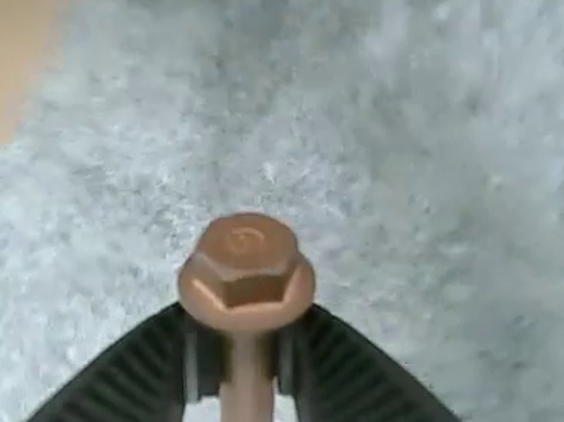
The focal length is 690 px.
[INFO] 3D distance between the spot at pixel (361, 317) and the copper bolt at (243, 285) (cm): 12.1
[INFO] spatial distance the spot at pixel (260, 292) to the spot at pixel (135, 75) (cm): 11.5
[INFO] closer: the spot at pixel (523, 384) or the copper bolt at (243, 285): copper bolt at (243, 285)
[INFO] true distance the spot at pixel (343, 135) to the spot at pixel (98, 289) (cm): 9.6
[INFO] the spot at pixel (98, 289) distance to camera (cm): 23.0
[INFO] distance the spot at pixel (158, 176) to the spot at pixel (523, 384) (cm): 13.7
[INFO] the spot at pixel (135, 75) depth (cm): 20.6
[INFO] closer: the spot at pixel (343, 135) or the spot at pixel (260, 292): spot at pixel (260, 292)
